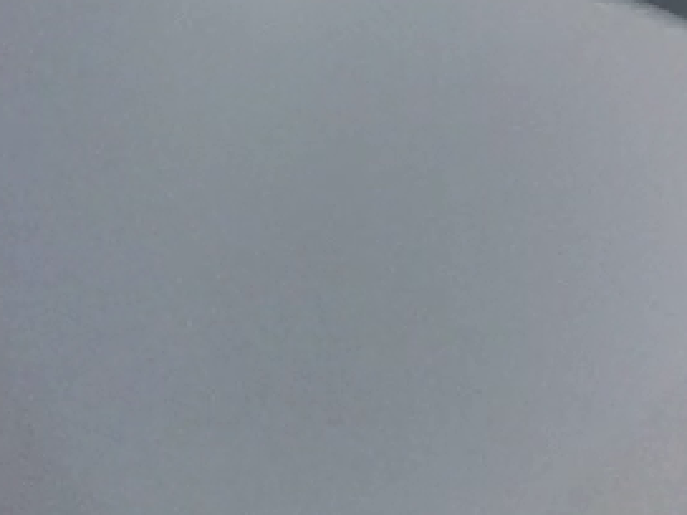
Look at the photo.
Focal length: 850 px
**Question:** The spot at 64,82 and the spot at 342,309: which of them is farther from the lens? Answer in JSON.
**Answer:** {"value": "spot at 342,309"}

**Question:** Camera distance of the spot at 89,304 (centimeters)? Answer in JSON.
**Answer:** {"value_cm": 60.5}

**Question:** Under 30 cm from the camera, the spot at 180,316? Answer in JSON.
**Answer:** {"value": false}

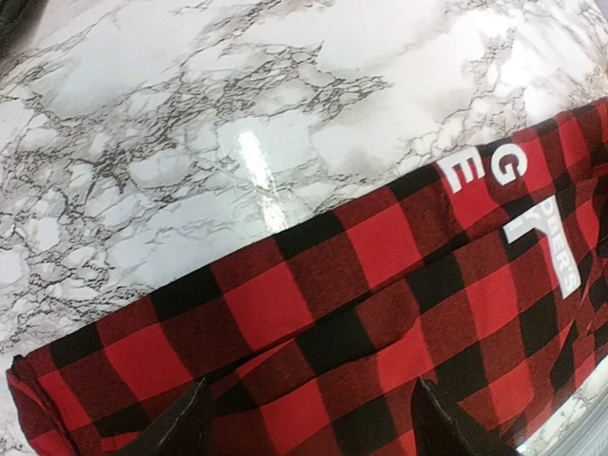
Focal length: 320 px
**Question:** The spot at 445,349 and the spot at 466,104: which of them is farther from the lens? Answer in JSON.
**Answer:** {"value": "spot at 466,104"}

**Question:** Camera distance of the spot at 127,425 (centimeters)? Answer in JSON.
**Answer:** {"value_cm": 14.8}

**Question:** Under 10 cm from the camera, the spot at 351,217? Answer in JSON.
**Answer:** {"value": false}

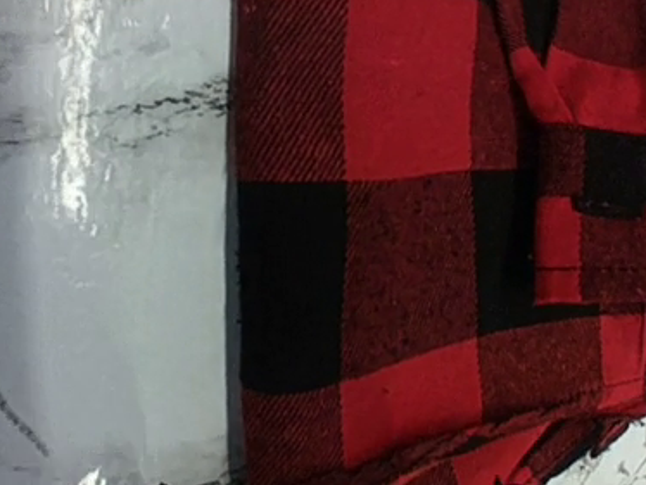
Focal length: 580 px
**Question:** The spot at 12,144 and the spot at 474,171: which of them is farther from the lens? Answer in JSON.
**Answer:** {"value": "spot at 474,171"}

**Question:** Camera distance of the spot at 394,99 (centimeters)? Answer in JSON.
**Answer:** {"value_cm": 11.0}

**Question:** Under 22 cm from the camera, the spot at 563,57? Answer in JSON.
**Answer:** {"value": true}

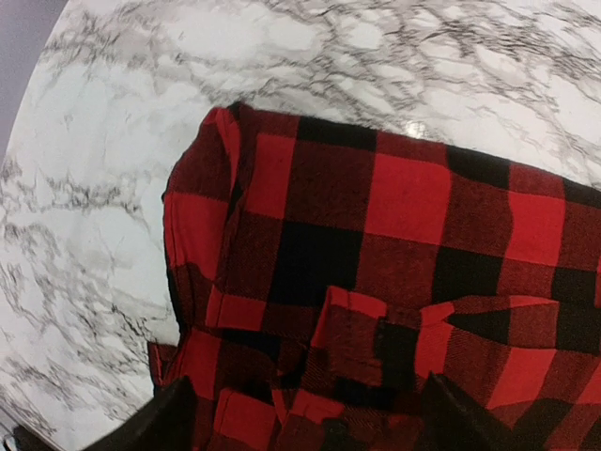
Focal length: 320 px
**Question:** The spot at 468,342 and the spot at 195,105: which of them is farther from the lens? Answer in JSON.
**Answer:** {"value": "spot at 195,105"}

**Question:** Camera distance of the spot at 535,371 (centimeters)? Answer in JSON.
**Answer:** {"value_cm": 12.9}

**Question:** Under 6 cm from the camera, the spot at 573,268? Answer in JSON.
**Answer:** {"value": false}

